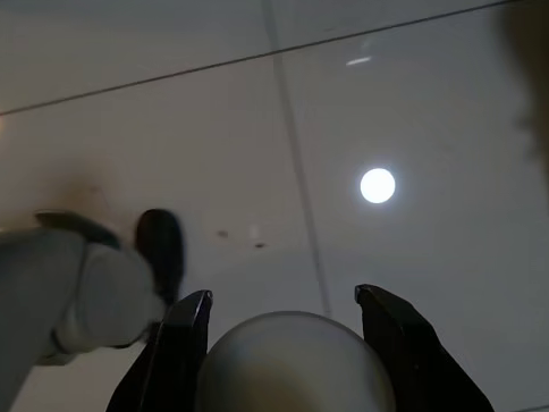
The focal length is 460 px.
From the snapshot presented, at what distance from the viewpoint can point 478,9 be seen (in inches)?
23.95

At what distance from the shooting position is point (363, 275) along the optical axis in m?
0.632

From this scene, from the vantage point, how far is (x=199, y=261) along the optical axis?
625 mm

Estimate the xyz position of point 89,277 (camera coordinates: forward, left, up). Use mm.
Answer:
(280, 117, -45)

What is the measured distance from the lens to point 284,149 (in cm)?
62.1

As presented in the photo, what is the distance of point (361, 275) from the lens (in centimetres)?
63.2

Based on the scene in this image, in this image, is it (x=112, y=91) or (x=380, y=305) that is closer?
(x=380, y=305)

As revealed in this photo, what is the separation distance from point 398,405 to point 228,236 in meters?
0.553

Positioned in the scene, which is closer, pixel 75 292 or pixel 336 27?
pixel 75 292

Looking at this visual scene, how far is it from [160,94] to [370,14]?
294 millimetres

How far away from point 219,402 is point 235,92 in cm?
57.0

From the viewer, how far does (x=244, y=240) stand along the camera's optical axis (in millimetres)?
626

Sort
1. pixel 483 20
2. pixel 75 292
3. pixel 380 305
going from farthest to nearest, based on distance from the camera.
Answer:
pixel 483 20 → pixel 75 292 → pixel 380 305

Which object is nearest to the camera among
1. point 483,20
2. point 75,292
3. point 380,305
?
point 380,305

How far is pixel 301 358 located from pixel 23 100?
661mm

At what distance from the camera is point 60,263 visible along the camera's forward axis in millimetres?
249

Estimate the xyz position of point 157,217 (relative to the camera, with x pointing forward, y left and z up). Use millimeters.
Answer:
(601, 156, -15)

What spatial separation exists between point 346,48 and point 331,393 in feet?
1.937

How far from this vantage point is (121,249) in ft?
1.091

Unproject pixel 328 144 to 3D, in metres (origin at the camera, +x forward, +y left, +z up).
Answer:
(0.621, -0.071, 0.082)

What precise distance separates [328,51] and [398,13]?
10.1cm

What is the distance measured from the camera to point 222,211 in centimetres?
62.3

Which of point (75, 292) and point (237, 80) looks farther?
point (237, 80)
